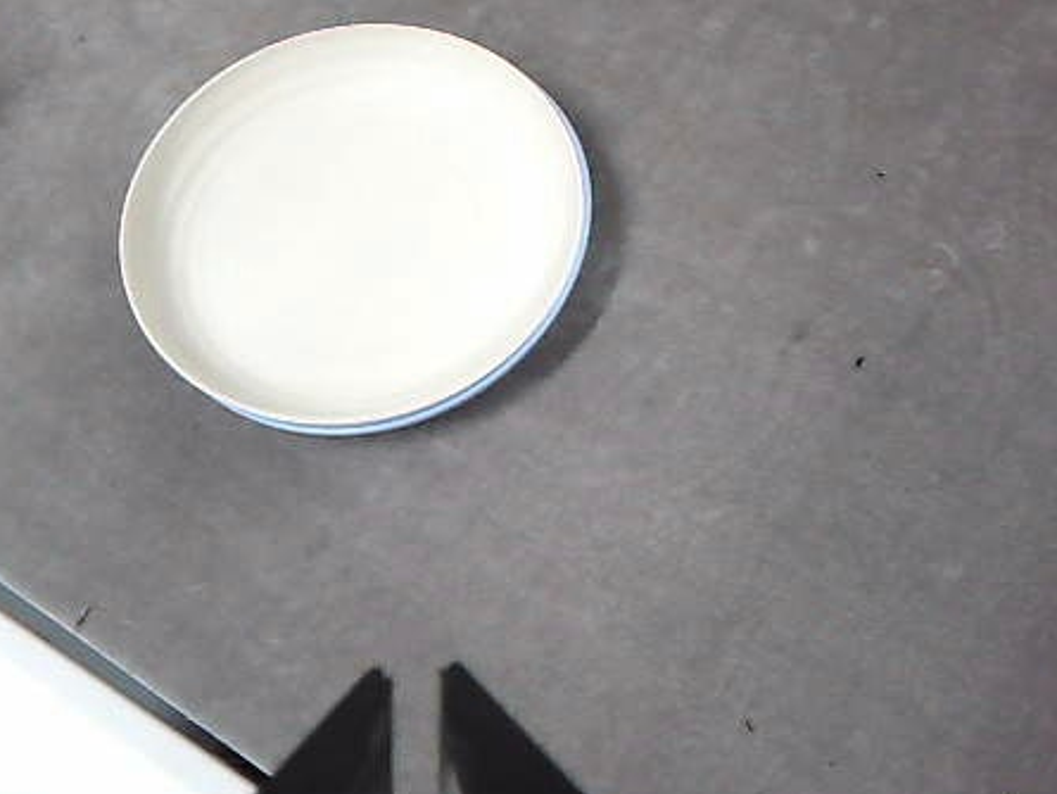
Prompt: Tell me how wide the white plate is.
Response: around 19.6 centimetres

Prompt: Find the distance between the white plate and the camera.
Response: around 48.3 centimetres

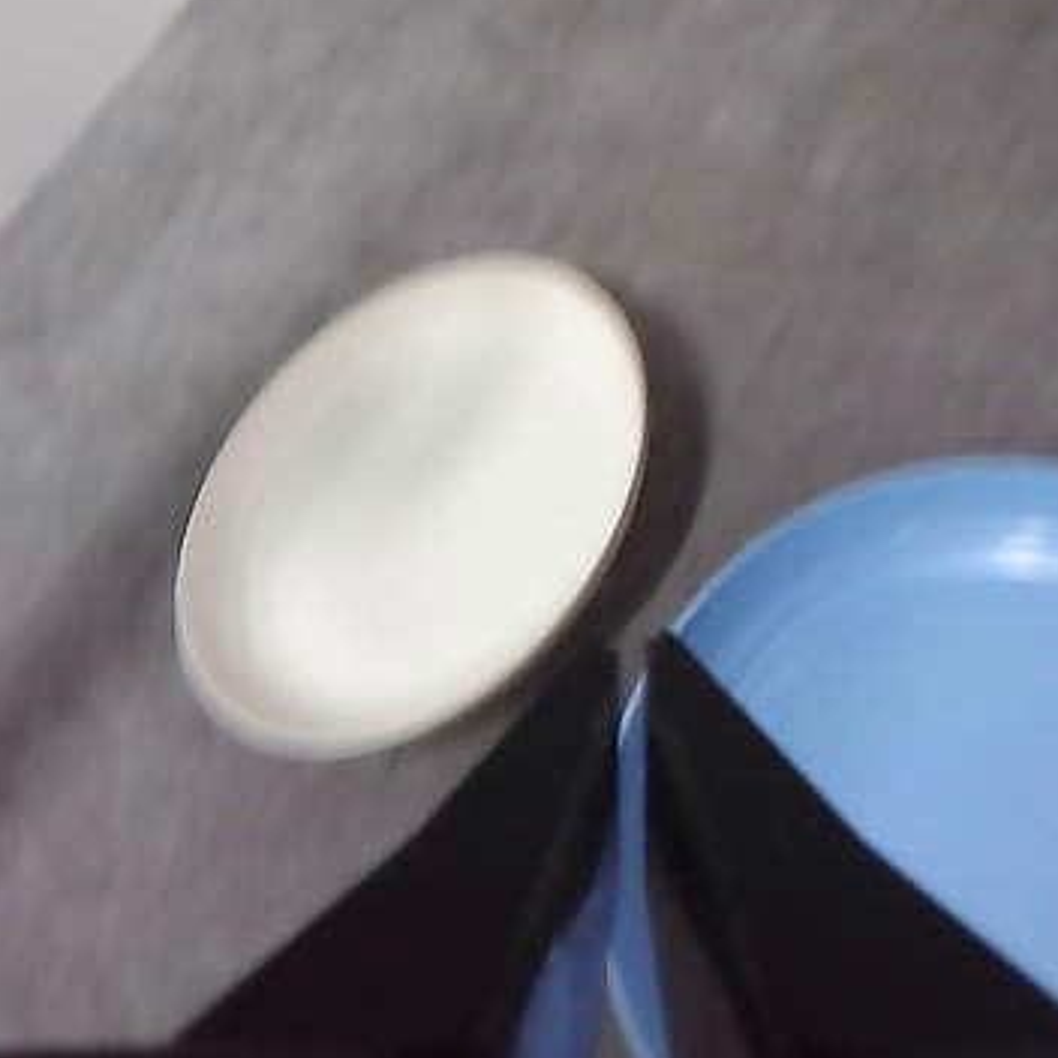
Prompt: Find the distance between the blue plate at (1053, 683) and the camera.
Response: around 36.0 centimetres

